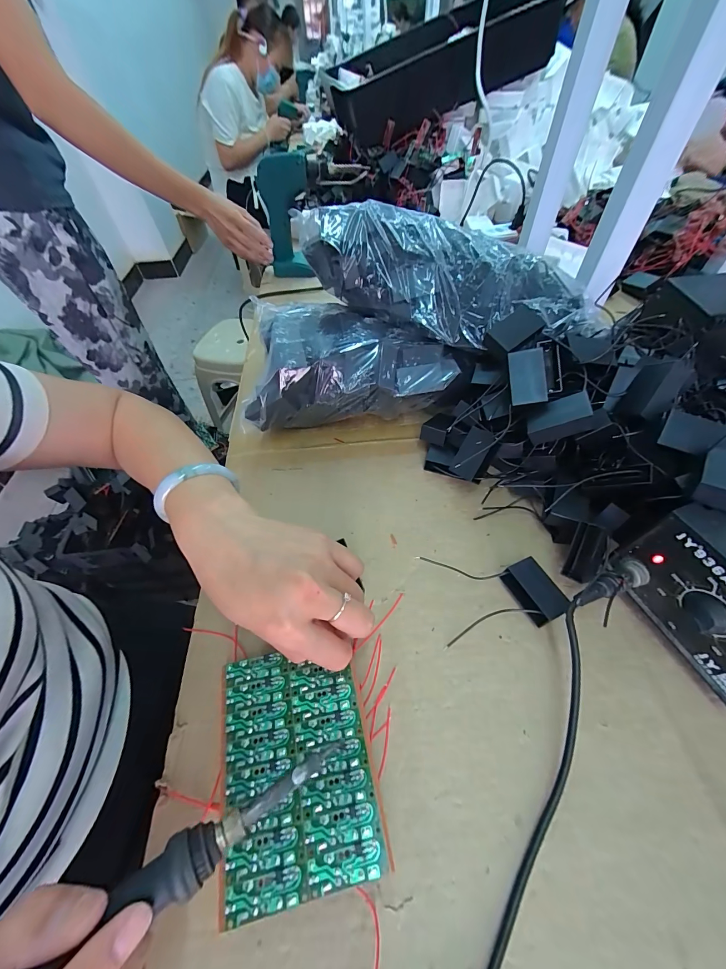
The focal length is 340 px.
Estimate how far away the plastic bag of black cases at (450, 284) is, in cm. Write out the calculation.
Endpoints: (300, 218), (605, 326)
Physical size ≈ 33.6 cm
Size in the image = √((605 - 300)² + (326 - 218)²) = 324 px
Depth = focal length × physical size / size in the image = 340 × 33.6 / 324 = 35.3 cm
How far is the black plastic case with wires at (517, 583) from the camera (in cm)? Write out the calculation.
Endpoints: (417, 558), (569, 607)
Physical size ≈ 13.2 cm
Size in the image = √((569 - 417)² + (607 - 558)²) = 160 px
Depth = focal length × physical size / size in the image = 340 × 13.2 / 160 = 28.1 cm
